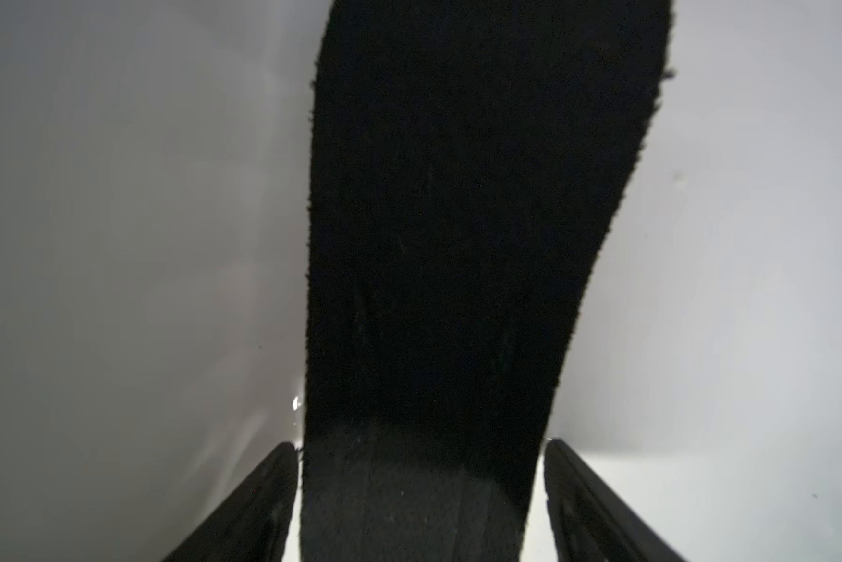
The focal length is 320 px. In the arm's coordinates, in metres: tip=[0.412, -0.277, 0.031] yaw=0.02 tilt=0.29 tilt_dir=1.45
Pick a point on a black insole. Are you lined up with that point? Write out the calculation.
Black insole: at (449, 235)
Where the gripper would land: (416, 454)
Gap right in the image ≈ 0.008 m
Gap up in the image ≈ 0.061 m
Image right, in the arm's axes = (cos(yaw), sin(yaw)) = (cos(0.02), sin(0.02)) = (1.000, 0.020)
Image up, in the arm's axes = (-sin(yaw), cos(yaw)) = (-0.020, 1.000)
Move = gap right × image right + gap up × image up = 0.008 × (1.000, 0.020) + 0.061 × (-0.020, 1.000) = (0.007, 0.061) m
Goal = tip + move = (0.412, -0.277) + (0.007, 0.061) = (0.419, -0.216) m
Distance to move = √(0.007² + 0.061²) = 0.061 m
Lined up (within 0.02 m)? 0.061 ≥ 0.02, so no
